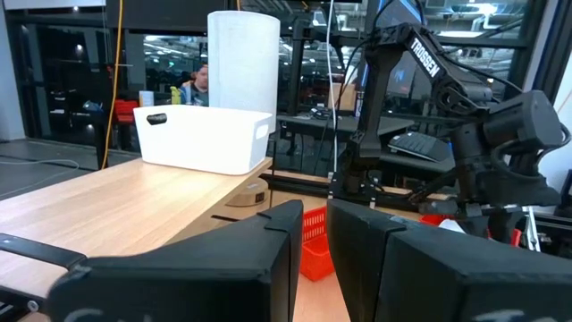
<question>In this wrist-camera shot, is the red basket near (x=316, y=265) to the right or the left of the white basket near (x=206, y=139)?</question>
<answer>Right</answer>
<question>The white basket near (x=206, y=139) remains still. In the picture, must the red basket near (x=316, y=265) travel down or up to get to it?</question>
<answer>Up</answer>
